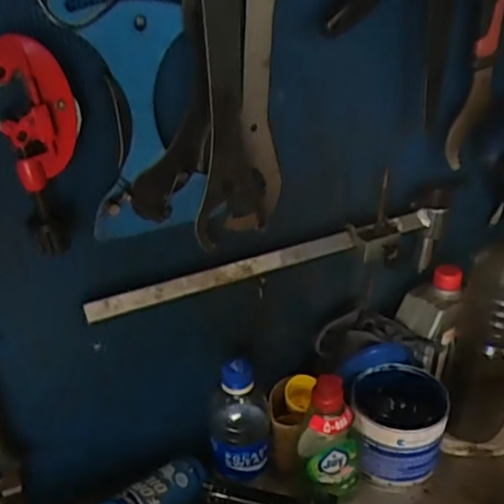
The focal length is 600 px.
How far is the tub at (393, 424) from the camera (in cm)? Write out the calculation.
Edge pixels: (400, 363), (400, 485)
Physical span ≈ 13.4 cm
Apparent span = 485 − 363 = 122 px
Depth = focal length × physical span / apparent span = 600 × 13.4 / 122 = 65.9 cm
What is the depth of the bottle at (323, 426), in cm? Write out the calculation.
Edge pixels: (321, 375), (336, 494)
Physical span ≈ 12.1 cm
Apparent span = √((336 − 321)² + (494 − 375)²) = 120 px
Depth = focal length × physical span / apparent span = 600 × 12.1 / 120 = 60.5 cm
